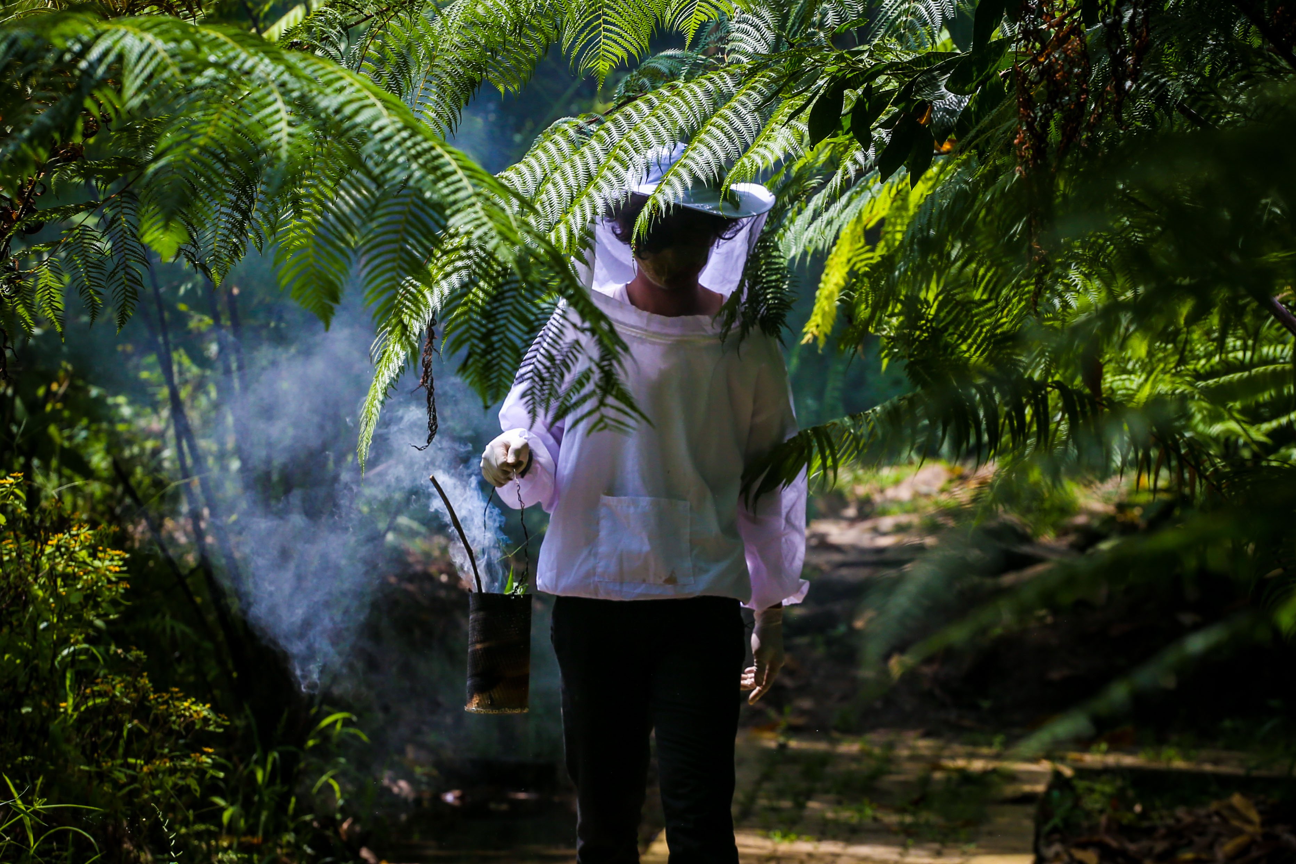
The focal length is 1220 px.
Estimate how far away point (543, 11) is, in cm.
199.0
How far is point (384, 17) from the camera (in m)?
1.91
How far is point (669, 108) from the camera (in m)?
1.86
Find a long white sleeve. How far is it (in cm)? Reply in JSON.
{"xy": [779, 504], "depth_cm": 248.9}
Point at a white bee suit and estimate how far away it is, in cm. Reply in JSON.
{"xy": [670, 466], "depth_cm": 235.5}
